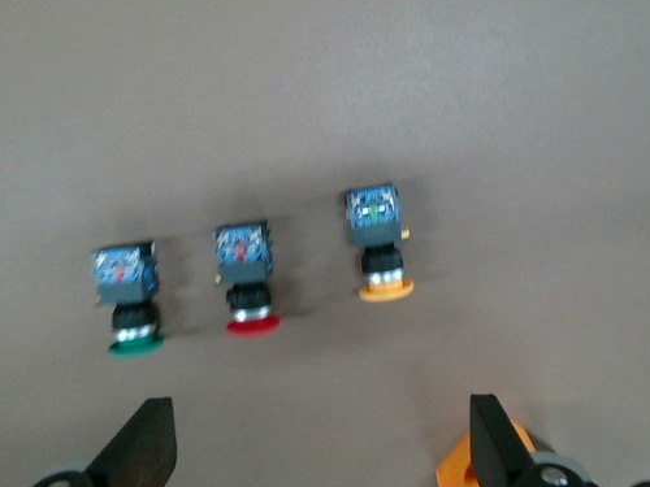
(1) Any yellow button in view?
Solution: Yep
